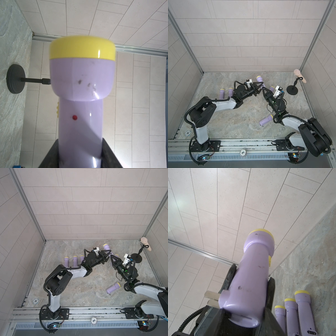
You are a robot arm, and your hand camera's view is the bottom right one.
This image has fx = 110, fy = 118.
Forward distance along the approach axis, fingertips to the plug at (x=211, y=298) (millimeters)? 12 mm
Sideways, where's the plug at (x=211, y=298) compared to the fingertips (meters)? left 0.031 m
